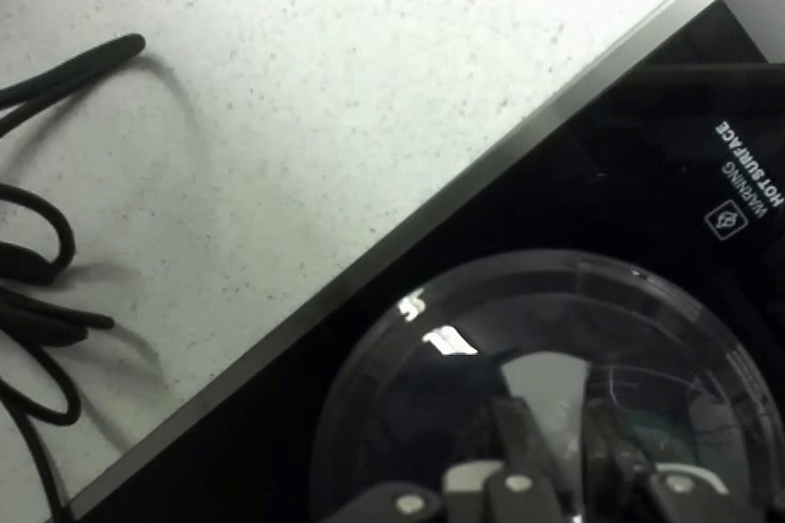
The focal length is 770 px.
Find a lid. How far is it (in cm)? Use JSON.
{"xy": [553, 328], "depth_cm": 17.9}
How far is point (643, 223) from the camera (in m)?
0.28
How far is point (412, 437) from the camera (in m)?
0.18
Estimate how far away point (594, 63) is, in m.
0.27
